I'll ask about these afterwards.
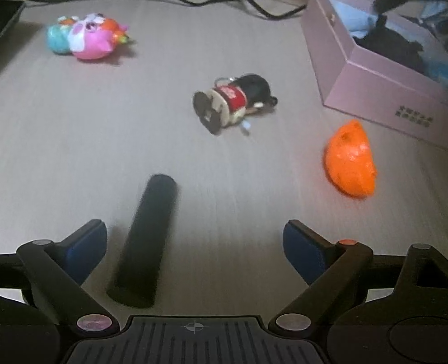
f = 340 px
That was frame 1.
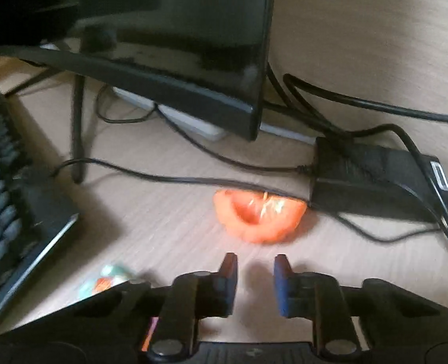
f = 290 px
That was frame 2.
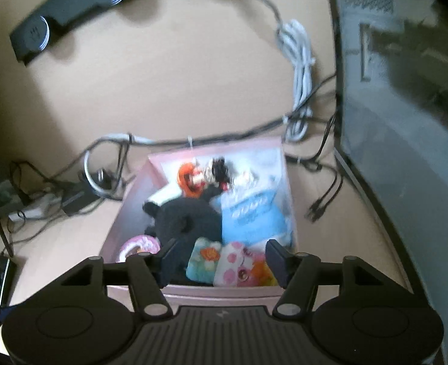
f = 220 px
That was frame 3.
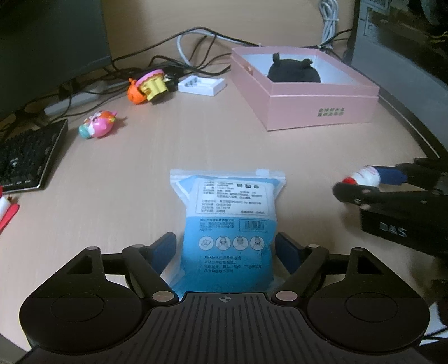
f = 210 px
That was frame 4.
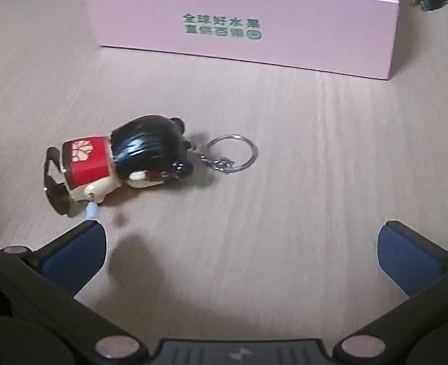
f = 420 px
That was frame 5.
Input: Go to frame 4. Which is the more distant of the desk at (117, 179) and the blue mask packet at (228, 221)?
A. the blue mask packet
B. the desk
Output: B
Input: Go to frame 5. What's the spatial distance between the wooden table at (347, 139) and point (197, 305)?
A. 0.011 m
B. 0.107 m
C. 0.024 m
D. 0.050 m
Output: B
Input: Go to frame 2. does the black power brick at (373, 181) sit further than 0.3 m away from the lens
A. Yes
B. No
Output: B
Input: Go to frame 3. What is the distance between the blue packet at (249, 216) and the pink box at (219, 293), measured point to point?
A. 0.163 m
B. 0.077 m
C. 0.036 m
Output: B
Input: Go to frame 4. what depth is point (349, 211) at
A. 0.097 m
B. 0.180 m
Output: B
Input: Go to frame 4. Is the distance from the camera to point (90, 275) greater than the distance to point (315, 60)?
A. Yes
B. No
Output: B
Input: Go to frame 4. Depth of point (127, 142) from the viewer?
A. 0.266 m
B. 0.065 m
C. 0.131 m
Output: A
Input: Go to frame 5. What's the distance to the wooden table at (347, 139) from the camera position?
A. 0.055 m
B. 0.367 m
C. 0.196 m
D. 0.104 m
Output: C
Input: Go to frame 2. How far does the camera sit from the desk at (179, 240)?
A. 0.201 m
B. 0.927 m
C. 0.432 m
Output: A
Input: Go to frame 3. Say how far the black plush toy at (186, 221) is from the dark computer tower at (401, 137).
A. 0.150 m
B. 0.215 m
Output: B
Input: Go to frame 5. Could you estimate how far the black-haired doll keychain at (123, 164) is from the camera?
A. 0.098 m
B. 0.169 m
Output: B
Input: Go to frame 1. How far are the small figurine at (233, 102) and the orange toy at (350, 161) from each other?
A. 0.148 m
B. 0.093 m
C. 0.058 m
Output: B
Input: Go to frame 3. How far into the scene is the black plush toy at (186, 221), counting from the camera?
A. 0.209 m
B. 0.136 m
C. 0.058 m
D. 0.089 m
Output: A
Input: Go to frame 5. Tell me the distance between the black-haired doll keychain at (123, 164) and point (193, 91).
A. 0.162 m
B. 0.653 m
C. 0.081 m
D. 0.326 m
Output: C
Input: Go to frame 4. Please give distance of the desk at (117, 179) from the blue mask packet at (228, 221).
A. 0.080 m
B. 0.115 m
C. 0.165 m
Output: C
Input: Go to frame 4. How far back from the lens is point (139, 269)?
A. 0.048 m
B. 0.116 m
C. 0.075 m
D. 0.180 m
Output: C
